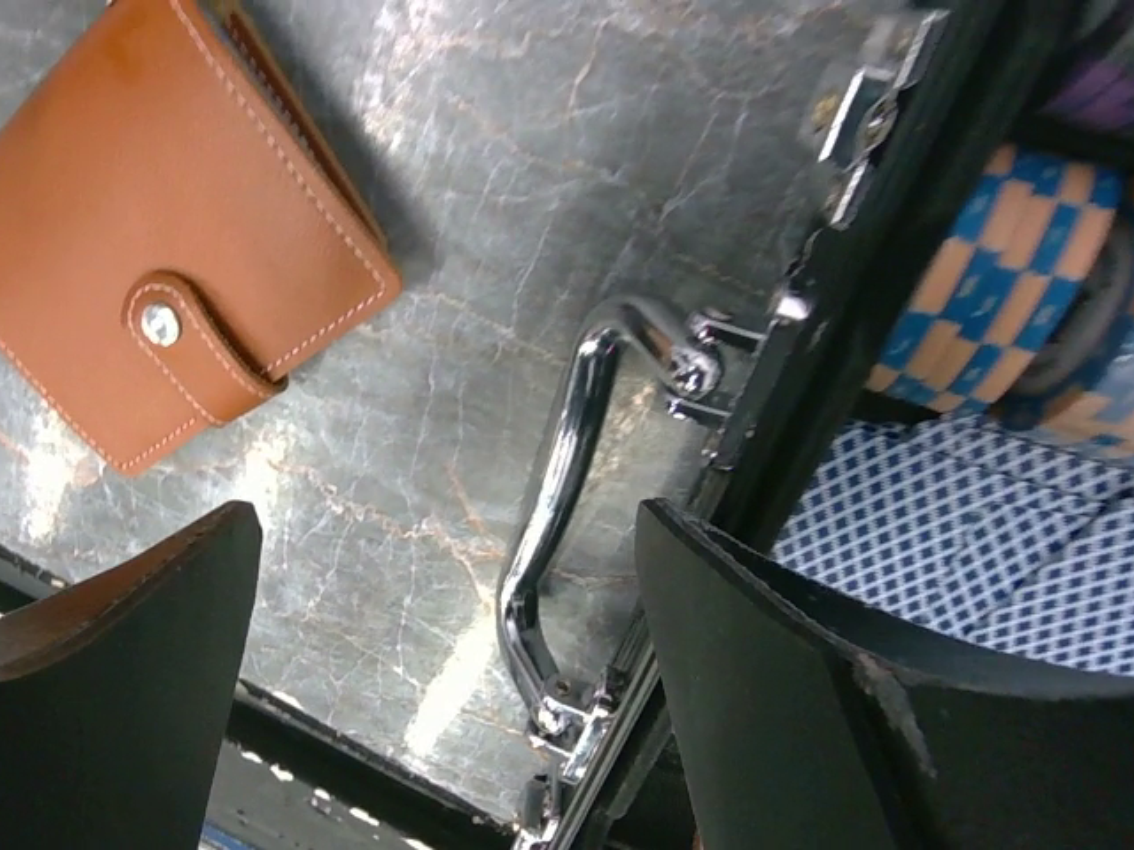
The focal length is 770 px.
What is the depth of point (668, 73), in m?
0.139
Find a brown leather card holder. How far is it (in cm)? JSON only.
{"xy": [158, 247], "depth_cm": 16.7}
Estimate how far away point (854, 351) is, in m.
0.112
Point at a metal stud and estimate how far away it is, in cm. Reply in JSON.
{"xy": [158, 317], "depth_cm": 17.2}
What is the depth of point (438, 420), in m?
0.188
